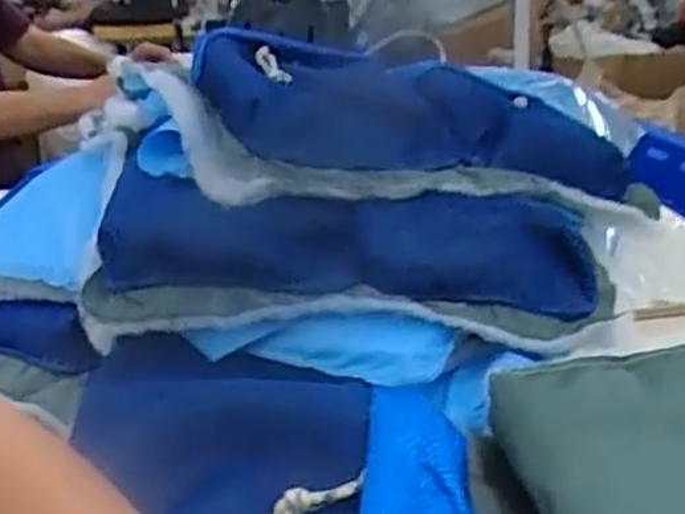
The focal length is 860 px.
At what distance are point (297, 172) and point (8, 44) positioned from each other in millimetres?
1305

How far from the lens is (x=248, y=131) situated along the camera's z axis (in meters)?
0.511

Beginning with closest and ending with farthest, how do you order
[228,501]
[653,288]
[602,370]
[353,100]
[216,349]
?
1. [228,501]
2. [602,370]
3. [216,349]
4. [353,100]
5. [653,288]

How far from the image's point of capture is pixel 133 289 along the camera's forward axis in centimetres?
46.8

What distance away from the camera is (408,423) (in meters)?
0.367

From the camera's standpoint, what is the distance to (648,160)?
1682mm

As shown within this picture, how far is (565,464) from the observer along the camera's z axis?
1.150 feet

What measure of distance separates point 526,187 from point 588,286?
7.4cm

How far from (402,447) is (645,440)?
106 millimetres

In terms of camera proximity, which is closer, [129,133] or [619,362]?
[619,362]

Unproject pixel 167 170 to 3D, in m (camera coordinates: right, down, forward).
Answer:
(-0.100, -0.050, 0.500)

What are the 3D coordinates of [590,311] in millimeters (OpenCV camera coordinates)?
(143, 32, 489)

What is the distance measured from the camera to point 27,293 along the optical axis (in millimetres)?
536

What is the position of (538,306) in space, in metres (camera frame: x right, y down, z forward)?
(0.111, 0.028, 0.481)

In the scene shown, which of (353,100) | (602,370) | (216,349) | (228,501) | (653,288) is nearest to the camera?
(228,501)

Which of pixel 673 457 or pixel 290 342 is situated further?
pixel 290 342

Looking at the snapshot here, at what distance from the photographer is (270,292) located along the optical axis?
469mm

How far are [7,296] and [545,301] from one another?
329 millimetres

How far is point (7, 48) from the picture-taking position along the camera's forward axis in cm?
161.4

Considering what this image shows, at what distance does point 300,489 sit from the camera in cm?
34.1

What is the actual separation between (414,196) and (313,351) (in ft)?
0.361

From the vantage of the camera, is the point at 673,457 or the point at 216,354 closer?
the point at 673,457

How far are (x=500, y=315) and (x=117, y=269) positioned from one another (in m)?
0.212
